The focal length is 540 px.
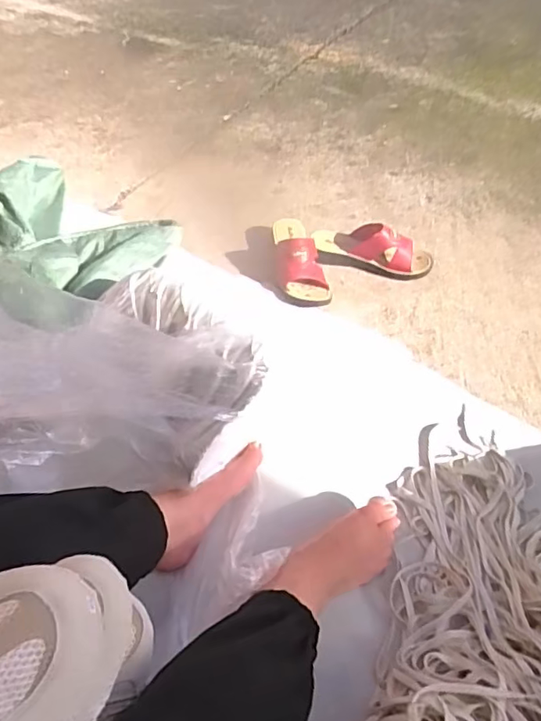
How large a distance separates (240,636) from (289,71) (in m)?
1.679

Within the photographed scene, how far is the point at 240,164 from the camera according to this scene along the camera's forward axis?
4.327 feet

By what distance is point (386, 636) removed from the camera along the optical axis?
2.062 feet

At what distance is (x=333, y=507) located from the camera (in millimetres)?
749

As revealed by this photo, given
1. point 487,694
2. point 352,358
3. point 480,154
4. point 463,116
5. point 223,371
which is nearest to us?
point 487,694

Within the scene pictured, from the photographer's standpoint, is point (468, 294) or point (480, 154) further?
point (480, 154)

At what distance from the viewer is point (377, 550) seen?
669 millimetres

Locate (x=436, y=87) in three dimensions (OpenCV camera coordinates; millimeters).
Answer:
(502, -823, 1636)

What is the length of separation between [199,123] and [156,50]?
54.8 cm

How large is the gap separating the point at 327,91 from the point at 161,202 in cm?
75.1

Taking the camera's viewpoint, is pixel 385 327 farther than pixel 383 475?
Yes

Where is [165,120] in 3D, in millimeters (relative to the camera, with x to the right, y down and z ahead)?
(-276, -631, 1424)

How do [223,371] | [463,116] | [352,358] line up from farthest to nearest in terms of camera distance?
1. [463,116]
2. [352,358]
3. [223,371]

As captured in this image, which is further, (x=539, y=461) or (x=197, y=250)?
(x=197, y=250)

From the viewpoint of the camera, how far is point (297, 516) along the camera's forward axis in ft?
2.459

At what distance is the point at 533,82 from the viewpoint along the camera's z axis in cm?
169.4

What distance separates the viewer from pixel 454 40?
1.985 metres

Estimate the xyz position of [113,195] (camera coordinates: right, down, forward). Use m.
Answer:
(-0.347, -0.364, 1.199)

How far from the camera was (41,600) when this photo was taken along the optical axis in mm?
278

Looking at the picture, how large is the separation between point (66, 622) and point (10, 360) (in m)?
0.406

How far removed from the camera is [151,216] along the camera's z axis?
3.729 feet

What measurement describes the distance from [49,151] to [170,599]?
3.668 ft

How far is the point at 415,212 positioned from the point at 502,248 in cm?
20.1
